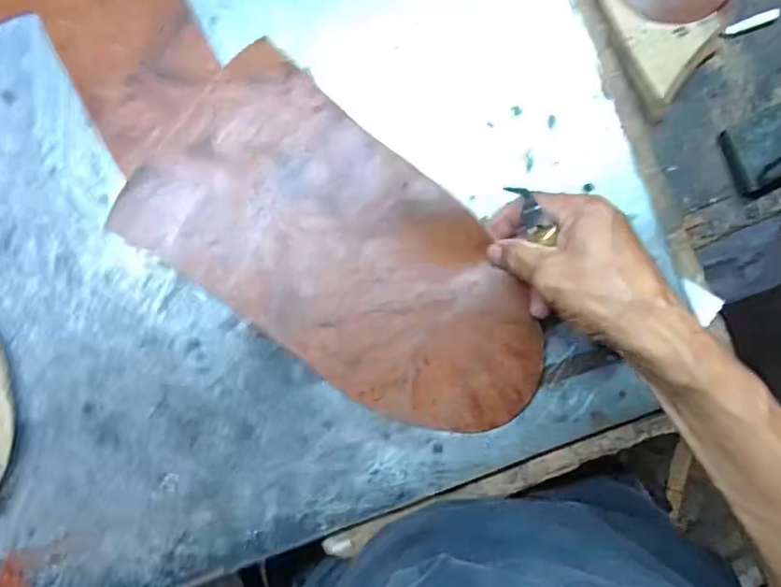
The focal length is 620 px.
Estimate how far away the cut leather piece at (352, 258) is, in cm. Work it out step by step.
Edge pixels: (199, 138), (522, 411)
Real span ~ 28.8 cm
Span in pixels = sqrt((522 - 199)**2 + (411 - 138)**2) = 423 px
Depth = focal length * real span / span in pixels = 620 * 28.8 / 423 = 42.2 cm
